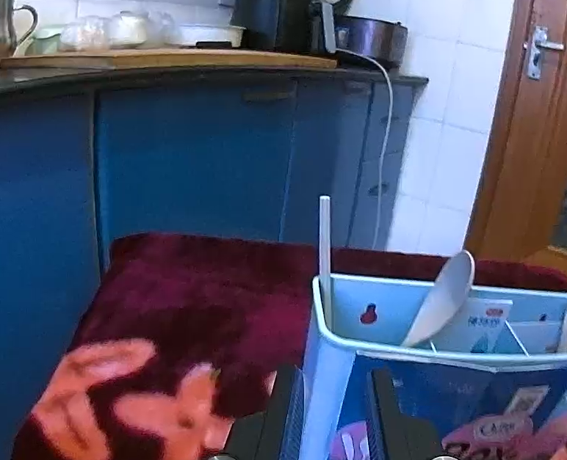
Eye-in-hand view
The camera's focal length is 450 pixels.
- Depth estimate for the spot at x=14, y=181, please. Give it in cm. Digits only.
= 45.6
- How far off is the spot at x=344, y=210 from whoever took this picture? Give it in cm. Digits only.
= 128.5
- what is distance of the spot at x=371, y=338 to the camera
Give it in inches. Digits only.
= 10.2
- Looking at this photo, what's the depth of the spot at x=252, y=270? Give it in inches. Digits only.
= 18.7
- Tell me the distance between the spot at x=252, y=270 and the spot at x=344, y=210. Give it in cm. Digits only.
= 84.2
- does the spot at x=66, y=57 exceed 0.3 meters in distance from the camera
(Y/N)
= Y
